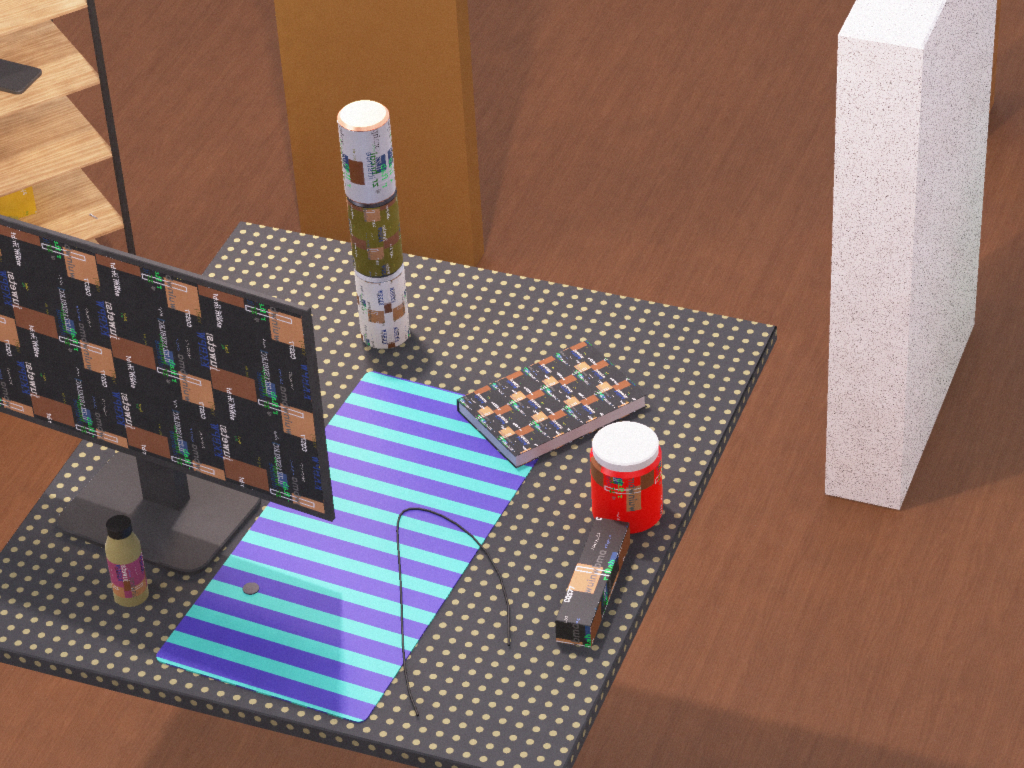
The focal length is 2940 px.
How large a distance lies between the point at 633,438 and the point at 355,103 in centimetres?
56.7

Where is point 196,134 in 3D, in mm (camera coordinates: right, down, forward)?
(-617, -488, 5743)

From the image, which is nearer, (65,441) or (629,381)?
(629,381)

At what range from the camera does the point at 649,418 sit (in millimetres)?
3807

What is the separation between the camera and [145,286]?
11.313ft

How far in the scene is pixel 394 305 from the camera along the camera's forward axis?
389.3 cm

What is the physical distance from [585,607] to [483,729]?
0.20 meters

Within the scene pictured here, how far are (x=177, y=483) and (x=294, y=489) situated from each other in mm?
202

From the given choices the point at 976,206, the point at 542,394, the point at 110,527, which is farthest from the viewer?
the point at 976,206

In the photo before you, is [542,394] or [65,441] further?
[65,441]

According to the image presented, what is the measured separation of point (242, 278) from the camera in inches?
160.38

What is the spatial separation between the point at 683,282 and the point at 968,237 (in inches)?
23.45

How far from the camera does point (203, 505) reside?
3.70 metres

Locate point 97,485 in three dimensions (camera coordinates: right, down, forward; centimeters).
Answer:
(-52.8, 12.9, 374.3)

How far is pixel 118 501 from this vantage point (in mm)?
3717

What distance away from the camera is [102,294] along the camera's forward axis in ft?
11.47

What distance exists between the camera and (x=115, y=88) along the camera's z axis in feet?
19.29
